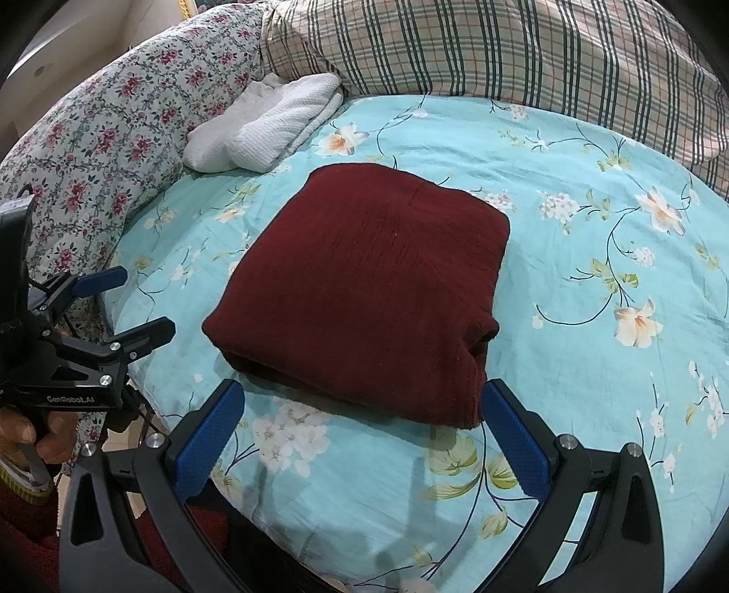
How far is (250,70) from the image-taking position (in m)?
0.545

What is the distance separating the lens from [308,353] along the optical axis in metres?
0.186

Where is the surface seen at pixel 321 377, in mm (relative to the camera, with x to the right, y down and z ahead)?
(-27, 52, 185)

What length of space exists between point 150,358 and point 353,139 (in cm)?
49.1

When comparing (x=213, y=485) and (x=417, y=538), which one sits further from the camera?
(x=213, y=485)

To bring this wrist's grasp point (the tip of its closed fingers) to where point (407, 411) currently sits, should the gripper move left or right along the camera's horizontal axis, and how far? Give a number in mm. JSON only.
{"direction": "right", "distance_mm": 28}

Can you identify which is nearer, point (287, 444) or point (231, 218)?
point (287, 444)

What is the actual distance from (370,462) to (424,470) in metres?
0.039

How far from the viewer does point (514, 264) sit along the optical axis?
0.861ft

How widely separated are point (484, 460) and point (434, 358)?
88 millimetres

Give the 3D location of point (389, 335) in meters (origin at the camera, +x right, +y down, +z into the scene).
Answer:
(0.018, 0.023, 0.182)

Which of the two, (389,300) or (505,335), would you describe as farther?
(505,335)

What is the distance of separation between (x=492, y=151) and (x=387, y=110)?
0.248 m

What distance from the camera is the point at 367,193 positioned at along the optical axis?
26.5cm

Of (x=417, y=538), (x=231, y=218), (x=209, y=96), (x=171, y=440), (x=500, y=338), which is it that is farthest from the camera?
(x=209, y=96)

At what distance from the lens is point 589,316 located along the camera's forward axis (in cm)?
20.2

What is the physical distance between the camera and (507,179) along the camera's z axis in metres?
0.333

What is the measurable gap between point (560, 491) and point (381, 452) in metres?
0.153

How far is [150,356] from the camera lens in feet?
0.910

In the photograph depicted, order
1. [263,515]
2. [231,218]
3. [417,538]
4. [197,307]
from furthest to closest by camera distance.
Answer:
1. [231,218]
2. [197,307]
3. [263,515]
4. [417,538]

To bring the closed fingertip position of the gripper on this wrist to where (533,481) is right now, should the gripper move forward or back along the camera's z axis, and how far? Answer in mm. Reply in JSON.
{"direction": "back", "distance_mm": 67}

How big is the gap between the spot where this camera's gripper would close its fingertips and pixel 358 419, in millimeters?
87

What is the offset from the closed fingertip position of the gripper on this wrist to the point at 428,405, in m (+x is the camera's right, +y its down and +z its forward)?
(0.041, 0.028, 0.031)

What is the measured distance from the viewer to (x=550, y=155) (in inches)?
12.95

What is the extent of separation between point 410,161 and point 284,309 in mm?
323

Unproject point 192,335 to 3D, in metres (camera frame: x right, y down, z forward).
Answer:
(-0.194, 0.040, 0.280)

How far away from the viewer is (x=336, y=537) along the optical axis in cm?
15.1
